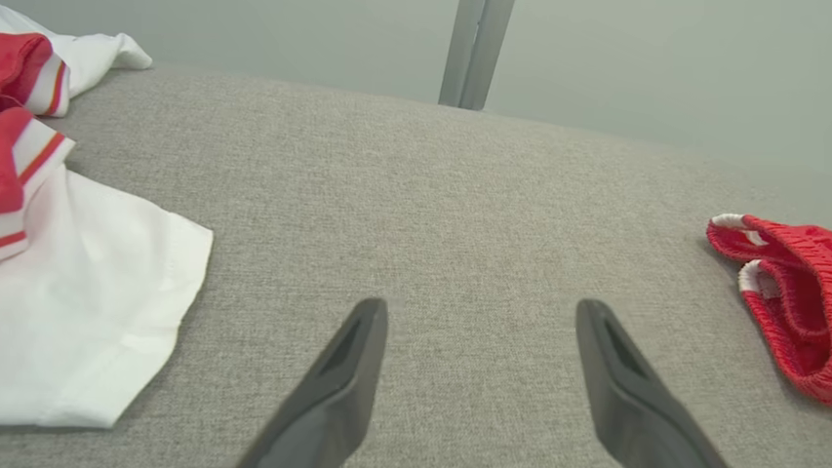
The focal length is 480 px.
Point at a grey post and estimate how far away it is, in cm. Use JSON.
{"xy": [477, 31], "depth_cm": 64.3}
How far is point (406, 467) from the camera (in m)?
0.158
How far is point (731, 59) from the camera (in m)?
0.745
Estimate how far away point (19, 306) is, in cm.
14.6
